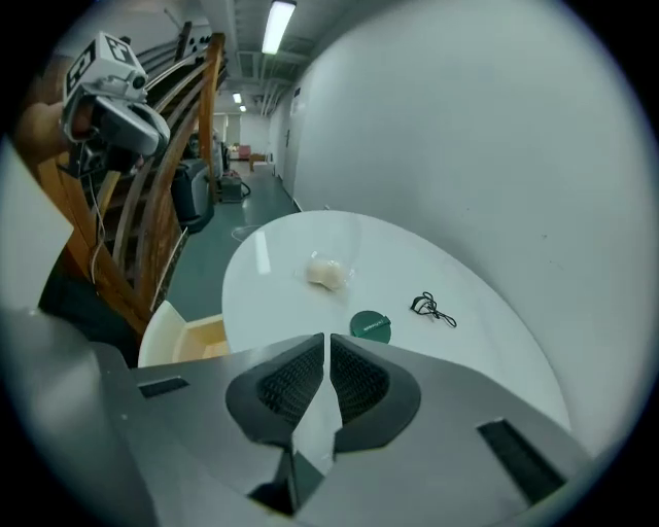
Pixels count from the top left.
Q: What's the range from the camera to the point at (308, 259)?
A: It's 284 mm away.
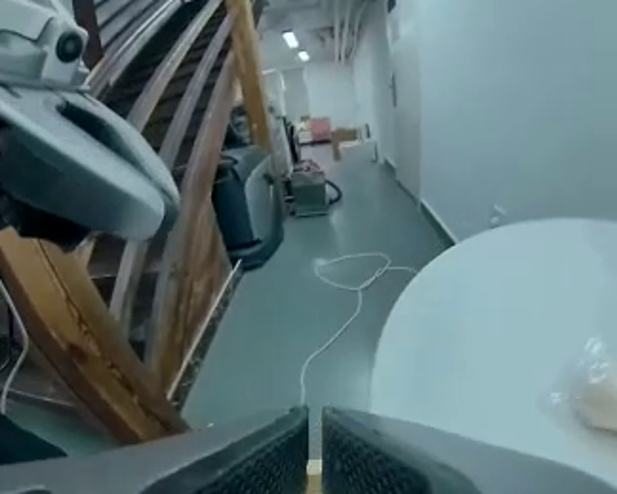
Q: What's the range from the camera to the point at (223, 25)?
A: It's 1577 mm away.
